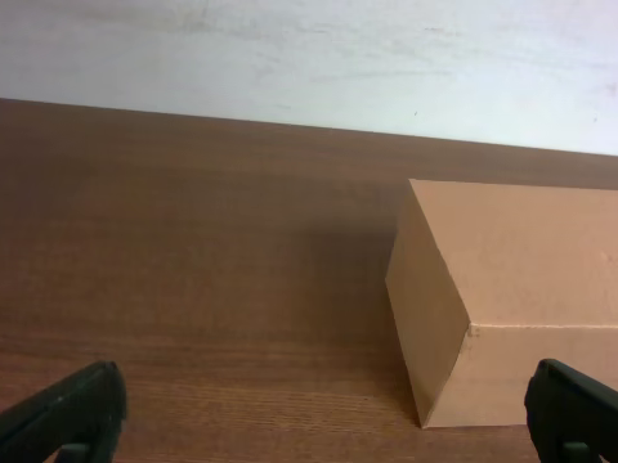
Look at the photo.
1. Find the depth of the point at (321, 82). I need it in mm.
579 mm
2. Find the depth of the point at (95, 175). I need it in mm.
466 mm
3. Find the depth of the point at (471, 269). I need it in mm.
228 mm
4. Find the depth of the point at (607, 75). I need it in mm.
543 mm
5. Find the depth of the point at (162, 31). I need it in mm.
553 mm
